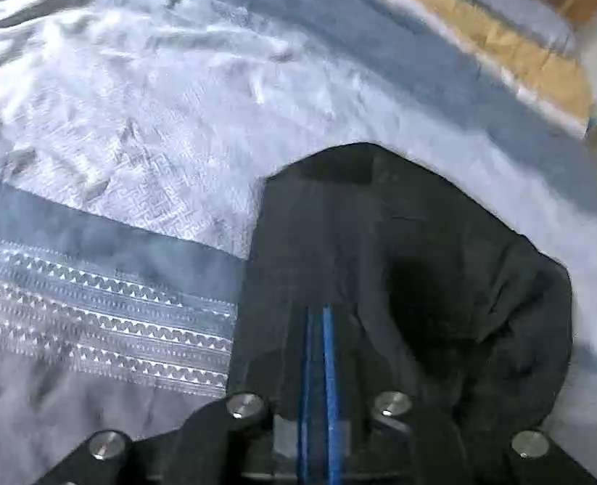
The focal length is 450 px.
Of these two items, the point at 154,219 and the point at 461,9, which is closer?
the point at 154,219

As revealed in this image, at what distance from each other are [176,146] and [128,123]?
0.146 ft

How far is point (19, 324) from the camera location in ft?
0.75

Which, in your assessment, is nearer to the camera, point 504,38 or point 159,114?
point 159,114

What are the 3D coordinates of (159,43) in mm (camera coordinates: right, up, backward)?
(-139, 192, -394)

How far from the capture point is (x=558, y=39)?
3.264ft

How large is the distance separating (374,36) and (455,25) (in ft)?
1.23

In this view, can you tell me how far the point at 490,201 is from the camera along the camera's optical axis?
54.2cm

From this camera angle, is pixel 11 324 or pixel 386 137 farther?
pixel 386 137

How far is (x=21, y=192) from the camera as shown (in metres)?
0.26

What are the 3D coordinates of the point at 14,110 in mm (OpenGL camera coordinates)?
(-221, 95, -284)

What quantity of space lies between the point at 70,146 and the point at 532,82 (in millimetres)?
1055

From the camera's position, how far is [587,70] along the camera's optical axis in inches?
55.25

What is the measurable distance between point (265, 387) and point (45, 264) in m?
0.22

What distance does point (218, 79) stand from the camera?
0.41 metres

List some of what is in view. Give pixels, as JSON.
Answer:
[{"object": "jacket", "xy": [432, 263]}]

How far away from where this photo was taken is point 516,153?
66.8 centimetres

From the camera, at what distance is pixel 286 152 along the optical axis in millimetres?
406
